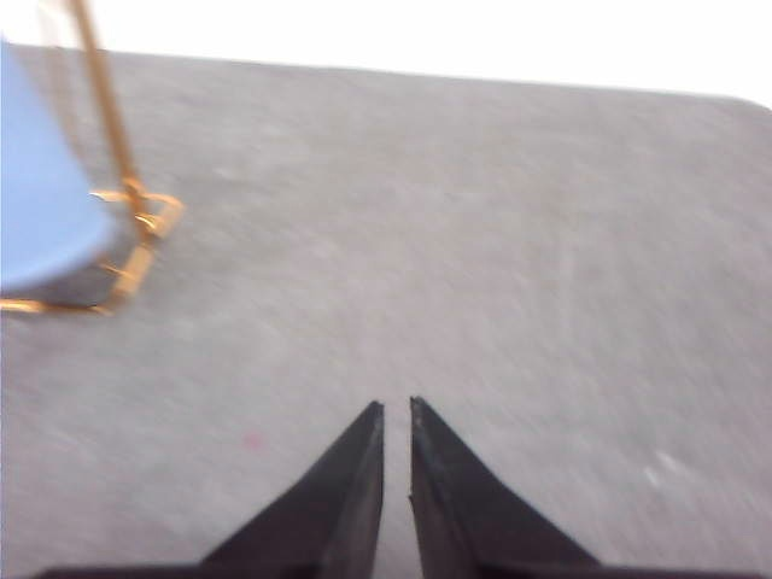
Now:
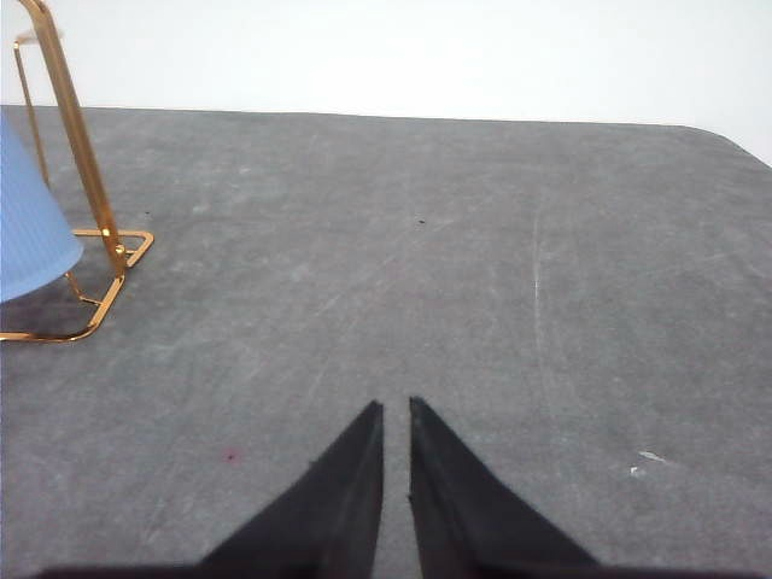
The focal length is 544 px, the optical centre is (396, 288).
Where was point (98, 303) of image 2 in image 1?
[123, 273]
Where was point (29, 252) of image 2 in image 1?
[56, 227]
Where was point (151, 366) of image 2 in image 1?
[176, 342]
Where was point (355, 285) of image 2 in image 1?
[379, 264]
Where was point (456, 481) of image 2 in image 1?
on the gripper
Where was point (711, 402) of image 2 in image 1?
[735, 409]
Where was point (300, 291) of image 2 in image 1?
[324, 268]
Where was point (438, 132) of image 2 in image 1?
[471, 93]
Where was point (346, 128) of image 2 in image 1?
[376, 86]
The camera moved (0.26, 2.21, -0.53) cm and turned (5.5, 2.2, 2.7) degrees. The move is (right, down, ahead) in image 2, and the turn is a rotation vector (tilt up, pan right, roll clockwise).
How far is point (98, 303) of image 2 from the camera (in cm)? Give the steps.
Same point in image 1: (123, 273)
Lens distortion: small
With the camera's turn undone = (123, 273) rotated by (-5.5, -2.2, -2.7) degrees = (96, 339)
Shift in y = 339 - 303 = 36 px
Pixels from centre = 339 - 288 = 51 px
Depth = (focal length * move down - pixels from centre * move ahead) / shift = (544 * 2.21 - 51 * (-0.53)) / 36 = (1202.24 - (-27.03)) / 36 = 1229.27 / 36 = 34.1 cm
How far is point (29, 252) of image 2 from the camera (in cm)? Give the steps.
Same point in image 1: (56, 227)
Lens distortion: small
With the camera's turn undone = (56, 227) rotated by (-5.5, -2.2, -2.7) degrees = (27, 295)
Shift in y = 295 - 252 = 43 px
Pixels from centre = 295 - 288 = 7 px
Depth = (focal length * move down - pixels from centre * move ahead) / shift = (544 * 2.21 - 7 * (-0.53)) / 43 = (1202.24 - (-3.71)) / 43 = 1205.95 / 43 = 28.0 cm
